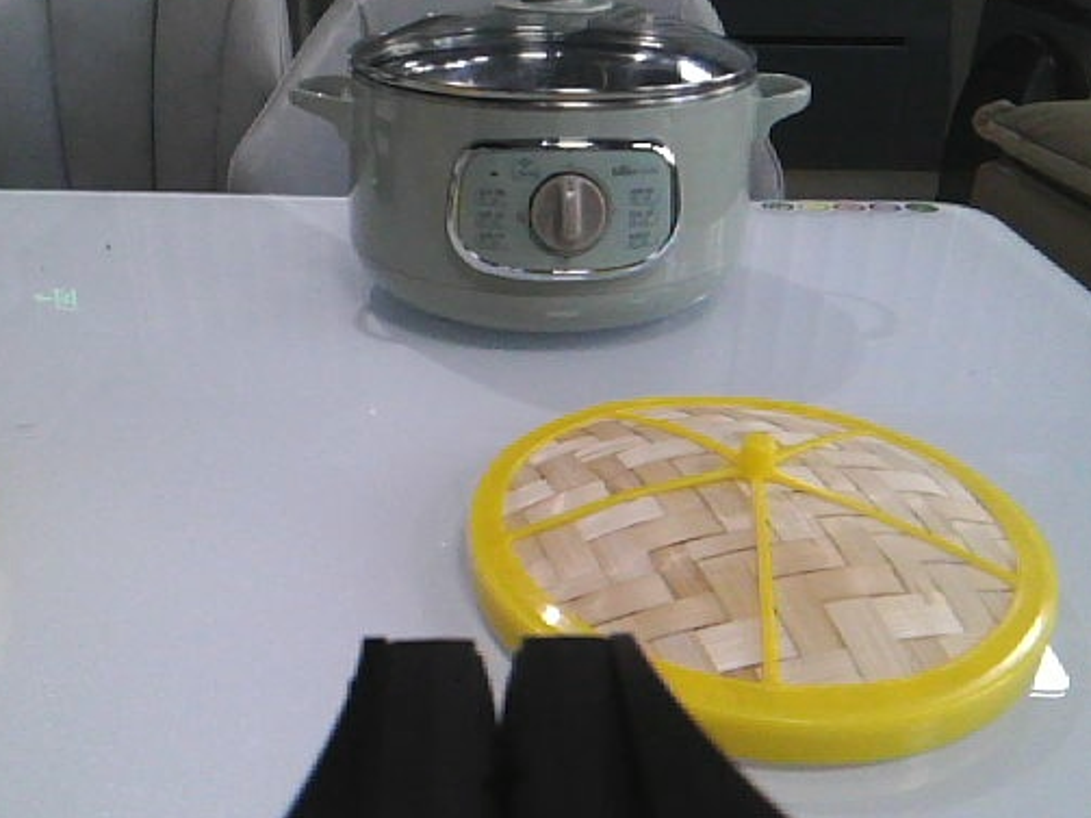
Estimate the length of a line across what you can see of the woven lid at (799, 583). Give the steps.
True span ~ 20.2 cm
Edge pixels: (471, 545), (1050, 613)
Span in the image = sqrt((1050 - 471)**2 + (613 - 545)**2) = 583 px
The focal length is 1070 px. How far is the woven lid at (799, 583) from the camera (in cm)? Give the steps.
Distance from the camera = focal length * true span / span in the image = 1070 * 20.2 / 583 = 37.1 cm
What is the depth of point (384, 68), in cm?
58.8
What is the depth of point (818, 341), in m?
0.62
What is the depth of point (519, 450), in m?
0.47
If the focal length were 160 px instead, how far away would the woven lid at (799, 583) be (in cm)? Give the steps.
Distance from the camera = focal length * true span / span in the image = 160 * 20.2 / 583 = 5.5 cm
